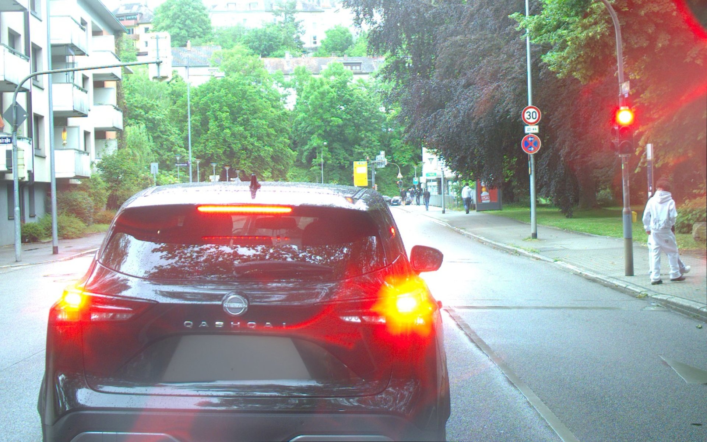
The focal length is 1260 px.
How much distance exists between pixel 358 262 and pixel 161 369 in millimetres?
916

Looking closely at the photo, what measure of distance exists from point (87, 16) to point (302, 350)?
51786 mm

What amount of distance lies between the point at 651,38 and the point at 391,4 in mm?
31910

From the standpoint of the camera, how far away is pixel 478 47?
5773 cm

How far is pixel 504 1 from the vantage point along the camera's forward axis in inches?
1976

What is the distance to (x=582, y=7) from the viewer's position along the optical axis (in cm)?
3247

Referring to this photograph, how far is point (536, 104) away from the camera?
47355 millimetres

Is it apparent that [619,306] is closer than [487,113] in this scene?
Yes

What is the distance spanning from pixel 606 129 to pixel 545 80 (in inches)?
302

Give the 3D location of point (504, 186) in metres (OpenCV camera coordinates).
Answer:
(8.44, -1.65, 69.45)

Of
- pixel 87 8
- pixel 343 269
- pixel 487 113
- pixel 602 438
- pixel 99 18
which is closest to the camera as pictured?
pixel 343 269

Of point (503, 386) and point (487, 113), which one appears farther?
point (487, 113)

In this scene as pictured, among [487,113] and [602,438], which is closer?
[602,438]

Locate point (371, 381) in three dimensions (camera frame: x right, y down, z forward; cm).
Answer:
(8, 68, 522)

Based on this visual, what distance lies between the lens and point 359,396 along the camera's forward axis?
519 centimetres

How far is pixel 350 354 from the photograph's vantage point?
5.11 m

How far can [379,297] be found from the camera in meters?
5.18

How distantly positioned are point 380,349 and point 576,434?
3.54m

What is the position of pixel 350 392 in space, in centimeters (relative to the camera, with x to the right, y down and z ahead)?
(0, 71, 511)

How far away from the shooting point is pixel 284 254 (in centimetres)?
507

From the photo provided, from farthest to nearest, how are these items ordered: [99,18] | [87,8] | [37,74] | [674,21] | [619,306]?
[99,18]
[87,8]
[37,74]
[674,21]
[619,306]

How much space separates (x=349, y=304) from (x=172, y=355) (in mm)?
753

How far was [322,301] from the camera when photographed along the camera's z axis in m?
5.12
